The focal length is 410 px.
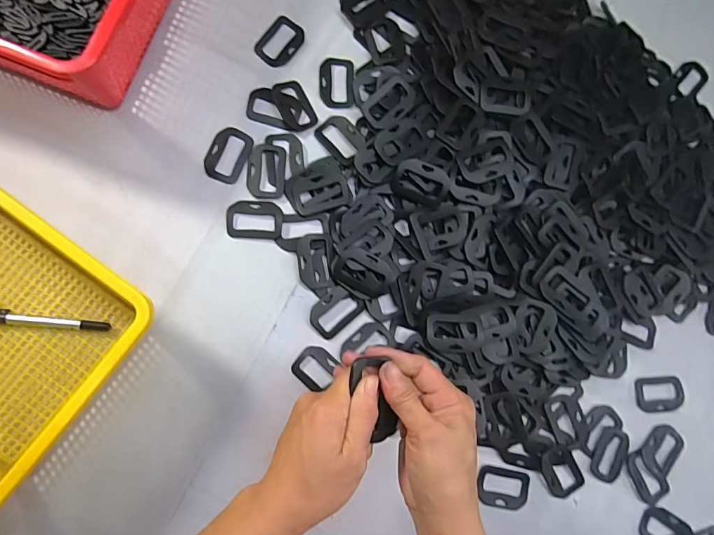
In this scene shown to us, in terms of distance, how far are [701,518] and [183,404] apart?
0.623 m

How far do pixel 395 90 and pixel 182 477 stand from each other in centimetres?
48.3

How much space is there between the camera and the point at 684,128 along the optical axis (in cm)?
55.8

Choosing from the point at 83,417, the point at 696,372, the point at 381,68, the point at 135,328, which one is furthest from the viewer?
the point at 696,372

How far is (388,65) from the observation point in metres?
0.495

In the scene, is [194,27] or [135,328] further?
[194,27]

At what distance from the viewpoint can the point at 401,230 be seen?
0.487 m

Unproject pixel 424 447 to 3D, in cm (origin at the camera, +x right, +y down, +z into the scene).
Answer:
(4.2, 11.7, 27.3)

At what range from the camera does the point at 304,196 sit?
18.34 inches

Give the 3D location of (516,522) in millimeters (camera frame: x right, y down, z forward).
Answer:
(174, 282, 474)

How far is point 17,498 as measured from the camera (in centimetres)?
37.1

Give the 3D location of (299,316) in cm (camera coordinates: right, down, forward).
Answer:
(-6.5, 5.4, 45.3)

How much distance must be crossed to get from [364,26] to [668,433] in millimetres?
616

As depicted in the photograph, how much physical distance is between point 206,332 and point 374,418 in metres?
0.229

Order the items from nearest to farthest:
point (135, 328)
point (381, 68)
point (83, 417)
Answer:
1. point (135, 328)
2. point (83, 417)
3. point (381, 68)

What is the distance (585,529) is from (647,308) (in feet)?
0.881

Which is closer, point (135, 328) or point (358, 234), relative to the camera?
point (135, 328)

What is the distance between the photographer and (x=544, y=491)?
48.8 centimetres

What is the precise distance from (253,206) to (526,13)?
0.408 meters

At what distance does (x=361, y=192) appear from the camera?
0.477m

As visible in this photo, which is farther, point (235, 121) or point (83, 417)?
point (235, 121)

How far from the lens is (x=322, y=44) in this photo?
49.1cm

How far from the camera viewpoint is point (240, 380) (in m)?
0.435
